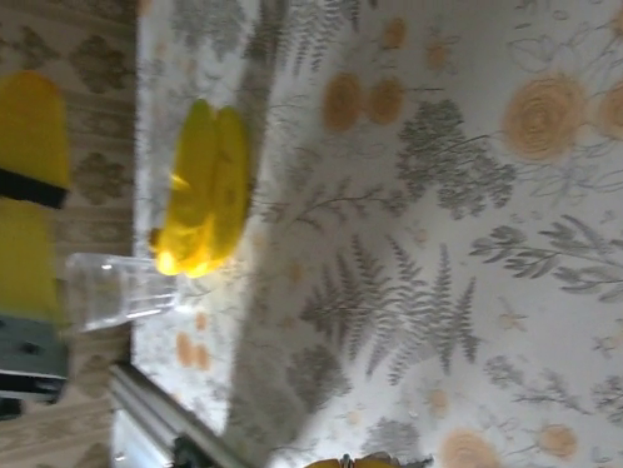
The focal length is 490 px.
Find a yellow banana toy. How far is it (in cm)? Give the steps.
Location: (200, 187)
Edges: (187, 275), (230, 107)
Apparent size = √((230 - 187)² + (275 - 107)²) = 173 px
Physical size ≈ 15.2 cm
Depth = focal length × physical size / apparent size = 490 × 15.2 / 173 = 43.1 cm
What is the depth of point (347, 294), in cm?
35.1
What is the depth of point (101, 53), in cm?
61.5
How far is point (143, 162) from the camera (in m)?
0.58
